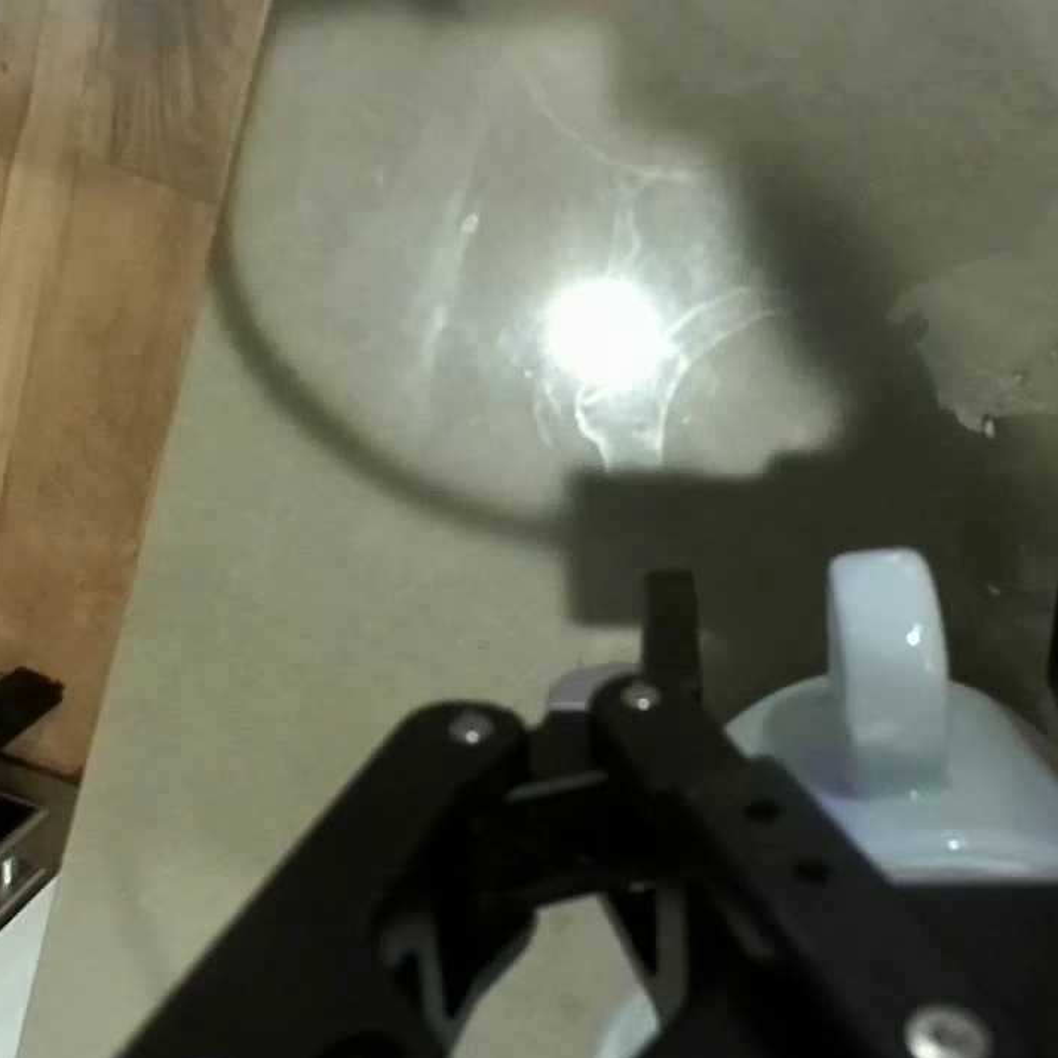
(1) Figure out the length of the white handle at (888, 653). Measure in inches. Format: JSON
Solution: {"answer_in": 1.2}
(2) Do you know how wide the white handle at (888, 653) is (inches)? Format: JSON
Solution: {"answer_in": 0.6}
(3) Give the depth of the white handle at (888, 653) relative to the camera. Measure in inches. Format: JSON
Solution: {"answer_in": 5.5}
